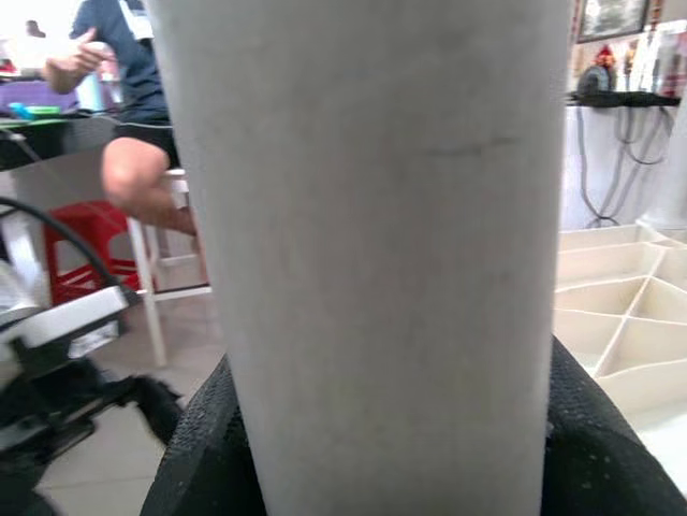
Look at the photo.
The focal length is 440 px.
Prompt: How much distance separates the camera from the leg @ (365, 258)? Give it in cm. Leave out the unit.
Response: 5.4

Prompt: Is the point at (39, 454) further back in the scene than the point at (527, 151)? Answer yes or no.
Response: Yes

Prompt: From where this photo was taken, how far away is the point at (524, 470)? Give it in cm. Leave out the unit.
Response: 5.9

Prompt: I want to know how far the point at (447, 102) is from the camera. Give it in cm. Leave out the unit.
Response: 4.8

Prompt: depth check: the point at (79, 416) vs the point at (485, 226), which is farther
Response: point at (79, 416)

Prompt: How far away does the point at (58, 407) sit from the point where this was shot? Give it in cm. Leave out the unit.
Response: 24.7

